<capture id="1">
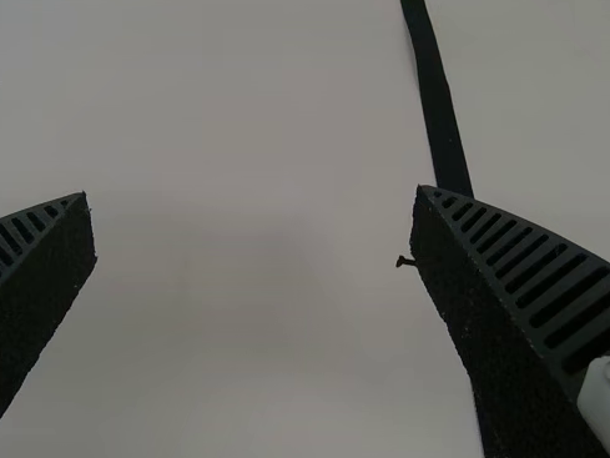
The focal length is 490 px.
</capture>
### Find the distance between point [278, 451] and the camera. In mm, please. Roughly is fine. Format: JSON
{"estimate_mm": 249}

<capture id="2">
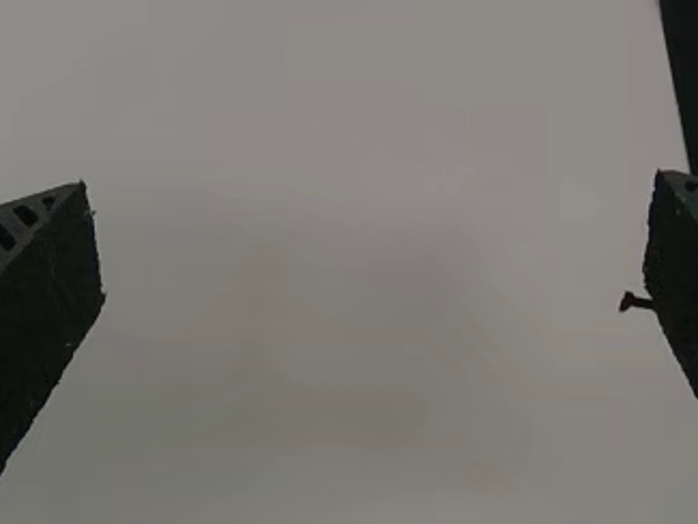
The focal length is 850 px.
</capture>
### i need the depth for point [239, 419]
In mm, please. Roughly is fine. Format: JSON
{"estimate_mm": 291}

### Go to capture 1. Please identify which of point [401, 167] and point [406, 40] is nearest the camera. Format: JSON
{"estimate": "point [401, 167]"}

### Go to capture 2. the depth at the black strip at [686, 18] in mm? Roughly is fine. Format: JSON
{"estimate_mm": 382}

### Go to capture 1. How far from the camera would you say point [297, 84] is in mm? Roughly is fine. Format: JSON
{"estimate_mm": 405}

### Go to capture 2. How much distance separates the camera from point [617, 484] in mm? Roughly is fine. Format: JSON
{"estimate_mm": 268}

